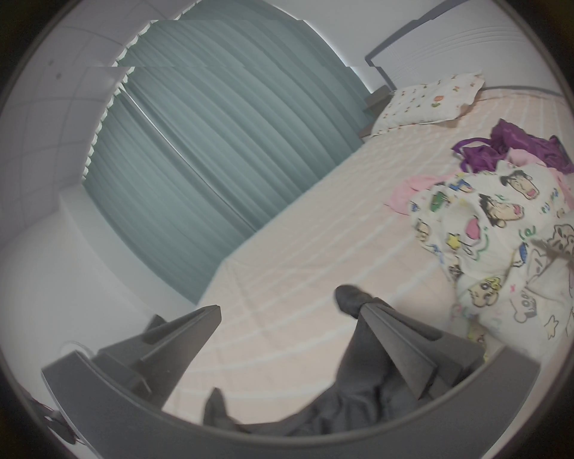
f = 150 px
I'd like the distance from the camera to the spot at (167, 264). Give it in feet. No need to be exact.
6 feet
How far off is the spot at (340, 98) from whoever took this picture (feet)? No need to be exact.
4 feet
The spot at (290, 315) is how far from the camera (feet)? No need to be exact.
1 foot
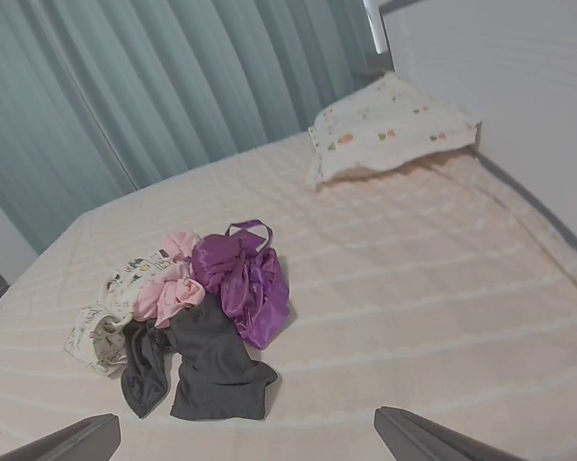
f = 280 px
I'd like the distance from the camera to the spot at (437, 333). Give it in feet. No need to be exact.
1 foot
How far off is the spot at (192, 170) from whoever took this picture (feet)? No need to be exact.
5 feet
The spot at (196, 382) is how far from the camera (feet)? No need to be exact.
1 foot
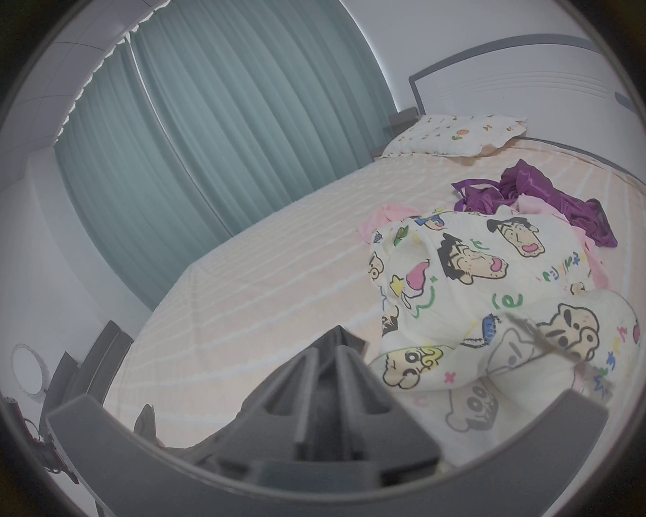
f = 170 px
How far off is the spot at (353, 281) from whoever took this picture (feet)? No need to be exact.
1 foot
The spot at (174, 191) is how far from the camera (feet)? No need to be exact.
4 feet
